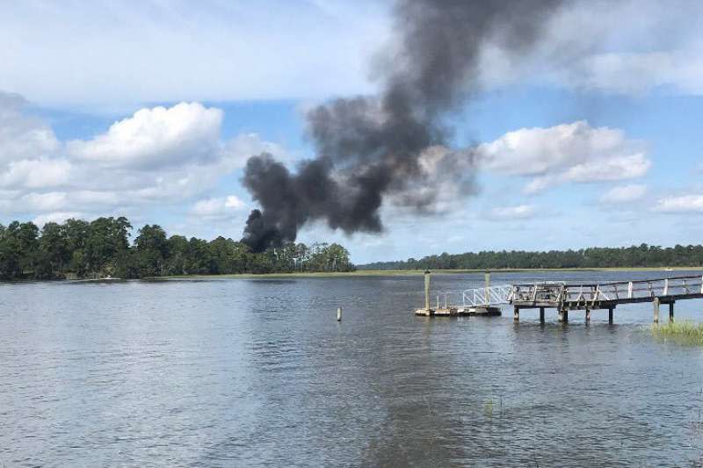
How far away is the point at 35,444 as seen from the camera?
2448 cm

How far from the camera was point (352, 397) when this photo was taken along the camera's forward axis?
31.7m

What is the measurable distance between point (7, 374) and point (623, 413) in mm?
31843

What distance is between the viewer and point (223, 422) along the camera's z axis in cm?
2738

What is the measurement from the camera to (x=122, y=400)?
31.5m

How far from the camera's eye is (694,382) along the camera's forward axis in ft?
108

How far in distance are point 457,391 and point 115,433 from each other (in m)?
15.1

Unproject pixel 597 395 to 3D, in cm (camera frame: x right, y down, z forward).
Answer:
(1088, 716, 3100)

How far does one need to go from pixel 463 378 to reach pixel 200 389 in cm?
1322

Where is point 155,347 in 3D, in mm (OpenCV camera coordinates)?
(-14226, 8248, 50938)

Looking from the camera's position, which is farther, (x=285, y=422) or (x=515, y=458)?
(x=285, y=422)

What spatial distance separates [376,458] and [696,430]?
38.4ft

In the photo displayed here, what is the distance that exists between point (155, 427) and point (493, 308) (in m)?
48.2

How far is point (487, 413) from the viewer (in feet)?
91.9

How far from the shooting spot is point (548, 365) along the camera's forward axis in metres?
39.5

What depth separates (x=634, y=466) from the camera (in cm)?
2109

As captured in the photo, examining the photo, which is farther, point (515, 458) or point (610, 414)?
point (610, 414)

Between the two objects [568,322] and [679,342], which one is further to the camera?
[568,322]

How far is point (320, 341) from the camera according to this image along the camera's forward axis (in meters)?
53.3

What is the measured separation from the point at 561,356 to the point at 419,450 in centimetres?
2256

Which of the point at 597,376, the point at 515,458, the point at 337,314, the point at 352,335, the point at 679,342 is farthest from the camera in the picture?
the point at 337,314

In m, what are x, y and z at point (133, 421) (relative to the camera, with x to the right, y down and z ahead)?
(-8.66, 7.42, 27.77)

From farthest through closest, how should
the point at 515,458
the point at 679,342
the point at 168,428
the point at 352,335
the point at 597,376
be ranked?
1. the point at 352,335
2. the point at 679,342
3. the point at 597,376
4. the point at 168,428
5. the point at 515,458
